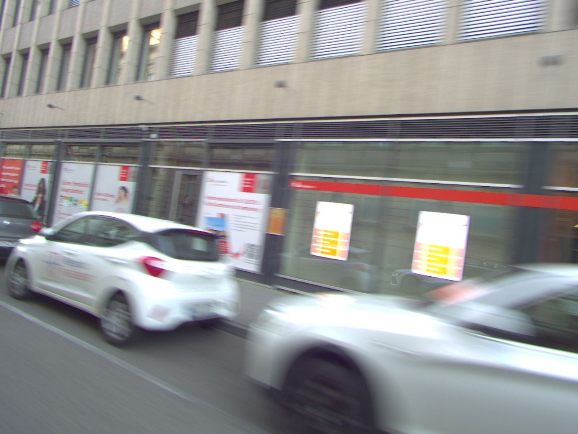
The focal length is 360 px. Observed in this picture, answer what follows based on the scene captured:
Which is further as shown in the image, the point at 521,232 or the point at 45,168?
the point at 45,168

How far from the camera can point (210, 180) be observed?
9840mm

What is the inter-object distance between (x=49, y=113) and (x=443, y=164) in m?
14.9

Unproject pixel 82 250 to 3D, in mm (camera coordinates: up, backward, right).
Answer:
(-416, -4630, -2681)

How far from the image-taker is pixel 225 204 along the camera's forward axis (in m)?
9.52

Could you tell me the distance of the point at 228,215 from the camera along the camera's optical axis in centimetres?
940

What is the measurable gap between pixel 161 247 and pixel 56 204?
470 inches

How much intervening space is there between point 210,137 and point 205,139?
7.0 inches

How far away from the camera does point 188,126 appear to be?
1054 cm

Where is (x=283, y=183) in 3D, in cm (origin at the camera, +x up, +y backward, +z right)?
(77, -866, -13)

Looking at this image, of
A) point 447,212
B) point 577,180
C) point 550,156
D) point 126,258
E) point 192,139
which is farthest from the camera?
point 192,139

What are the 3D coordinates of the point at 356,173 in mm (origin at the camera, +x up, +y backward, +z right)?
(993, -8479, 1590)

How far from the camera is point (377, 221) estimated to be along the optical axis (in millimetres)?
8048

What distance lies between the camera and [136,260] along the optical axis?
4.12 m

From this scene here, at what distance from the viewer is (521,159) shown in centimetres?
623

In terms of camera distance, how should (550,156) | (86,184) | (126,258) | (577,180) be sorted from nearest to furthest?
1. (126,258)
2. (550,156)
3. (577,180)
4. (86,184)

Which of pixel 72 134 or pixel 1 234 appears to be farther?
pixel 72 134

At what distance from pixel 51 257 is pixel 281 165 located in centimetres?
523

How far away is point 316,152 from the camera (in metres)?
9.09

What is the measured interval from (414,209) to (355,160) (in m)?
1.82

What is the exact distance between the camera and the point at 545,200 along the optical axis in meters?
6.01

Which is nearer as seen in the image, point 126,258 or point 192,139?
point 126,258

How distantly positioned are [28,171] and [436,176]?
1582 cm
